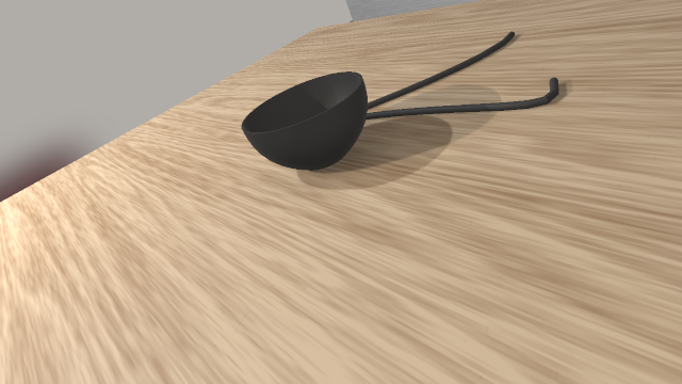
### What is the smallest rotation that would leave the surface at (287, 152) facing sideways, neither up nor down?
approximately 18 deg

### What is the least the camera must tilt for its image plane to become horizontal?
approximately 62 deg

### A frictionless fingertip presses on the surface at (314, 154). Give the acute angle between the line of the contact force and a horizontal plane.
approximately 31 deg

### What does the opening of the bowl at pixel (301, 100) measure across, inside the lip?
approximately 10 cm

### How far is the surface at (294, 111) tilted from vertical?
approximately 18 deg

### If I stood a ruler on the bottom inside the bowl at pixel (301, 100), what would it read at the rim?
approximately 5 cm

